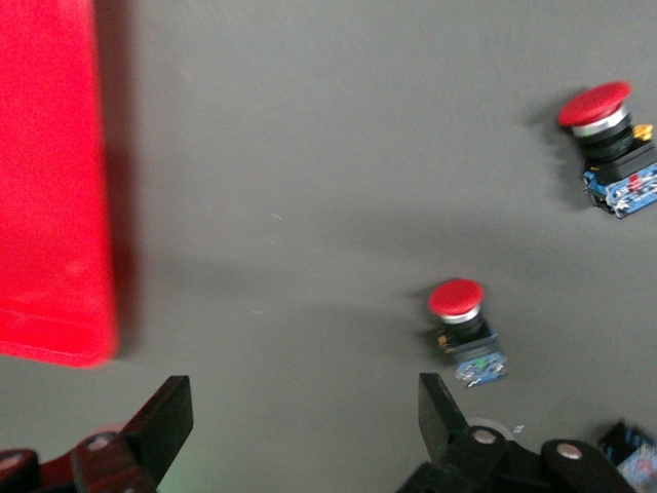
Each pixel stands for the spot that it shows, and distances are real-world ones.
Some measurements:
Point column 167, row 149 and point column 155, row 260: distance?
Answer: 3.7 inches
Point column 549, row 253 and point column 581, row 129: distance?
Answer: 3.8 inches
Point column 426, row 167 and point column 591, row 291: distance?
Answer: 6.2 inches
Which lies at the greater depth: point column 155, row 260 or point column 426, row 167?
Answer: Point column 155, row 260
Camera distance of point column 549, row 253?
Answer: 11.5 inches
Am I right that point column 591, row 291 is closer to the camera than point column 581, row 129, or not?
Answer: No
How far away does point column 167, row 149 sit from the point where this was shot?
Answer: 11.6 inches
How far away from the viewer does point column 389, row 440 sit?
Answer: 14.6 inches
